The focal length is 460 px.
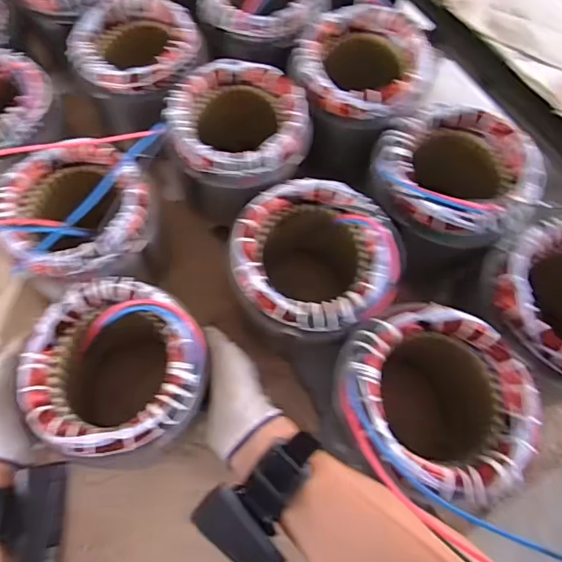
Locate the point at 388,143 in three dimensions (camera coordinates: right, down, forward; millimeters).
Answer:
(107, -142, 471)

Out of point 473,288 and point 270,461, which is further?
point 473,288

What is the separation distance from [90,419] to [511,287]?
443 millimetres

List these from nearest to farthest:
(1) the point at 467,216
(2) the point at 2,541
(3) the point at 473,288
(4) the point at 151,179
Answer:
(2) the point at 2,541, (1) the point at 467,216, (3) the point at 473,288, (4) the point at 151,179

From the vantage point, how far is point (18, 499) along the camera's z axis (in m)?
0.348

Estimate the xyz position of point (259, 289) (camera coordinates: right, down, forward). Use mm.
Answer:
(-21, 5, 414)

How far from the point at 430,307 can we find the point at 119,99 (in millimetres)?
411

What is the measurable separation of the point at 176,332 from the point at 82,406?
0.651 ft

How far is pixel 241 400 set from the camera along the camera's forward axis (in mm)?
407

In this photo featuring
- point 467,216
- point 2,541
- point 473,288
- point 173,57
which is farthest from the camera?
point 473,288

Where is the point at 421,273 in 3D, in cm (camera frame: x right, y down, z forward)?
(17.1, -1.4, 60.3)

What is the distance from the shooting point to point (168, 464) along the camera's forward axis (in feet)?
1.641

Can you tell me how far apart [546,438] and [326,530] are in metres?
0.308

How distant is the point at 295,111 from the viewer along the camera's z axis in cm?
47.3

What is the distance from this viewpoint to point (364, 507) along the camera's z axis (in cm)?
35.2

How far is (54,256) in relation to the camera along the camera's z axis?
1.328 feet

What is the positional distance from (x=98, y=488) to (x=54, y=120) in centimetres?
40.9

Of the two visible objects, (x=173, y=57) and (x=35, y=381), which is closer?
(x=35, y=381)

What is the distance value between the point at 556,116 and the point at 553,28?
206 millimetres

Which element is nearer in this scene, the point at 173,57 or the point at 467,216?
the point at 467,216

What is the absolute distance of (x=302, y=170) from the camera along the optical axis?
619 mm

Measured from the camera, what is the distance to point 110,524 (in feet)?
1.578

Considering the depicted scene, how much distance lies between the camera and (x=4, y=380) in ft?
1.317
